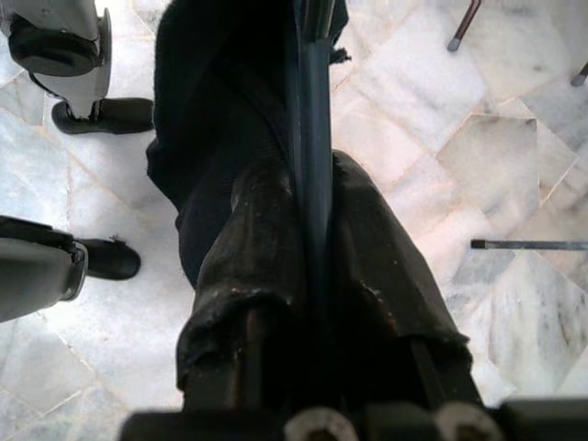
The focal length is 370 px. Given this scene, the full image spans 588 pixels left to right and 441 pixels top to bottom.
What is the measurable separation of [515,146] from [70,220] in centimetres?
105.3

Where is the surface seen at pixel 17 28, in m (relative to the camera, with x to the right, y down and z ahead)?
(-0.250, -0.169, 0.336)

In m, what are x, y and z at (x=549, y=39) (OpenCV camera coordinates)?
(0.708, -0.487, 1.021)

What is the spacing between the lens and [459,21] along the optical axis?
958mm

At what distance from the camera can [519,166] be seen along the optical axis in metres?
0.960

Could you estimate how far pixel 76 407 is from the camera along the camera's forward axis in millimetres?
673

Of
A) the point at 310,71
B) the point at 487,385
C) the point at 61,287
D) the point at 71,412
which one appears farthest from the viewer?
the point at 487,385

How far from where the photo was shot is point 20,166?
0.679 metres

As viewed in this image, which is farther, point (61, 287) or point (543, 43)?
point (543, 43)

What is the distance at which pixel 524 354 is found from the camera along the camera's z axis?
914 millimetres

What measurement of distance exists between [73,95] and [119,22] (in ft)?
1.122

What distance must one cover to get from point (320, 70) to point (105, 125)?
0.735m

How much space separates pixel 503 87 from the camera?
38.25 inches

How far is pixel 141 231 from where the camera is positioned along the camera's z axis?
719 mm

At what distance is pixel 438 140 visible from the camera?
91.2cm

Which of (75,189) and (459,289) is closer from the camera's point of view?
(75,189)

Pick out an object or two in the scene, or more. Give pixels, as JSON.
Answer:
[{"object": "dark hanger", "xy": [312, 120]}]

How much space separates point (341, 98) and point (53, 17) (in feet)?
2.076
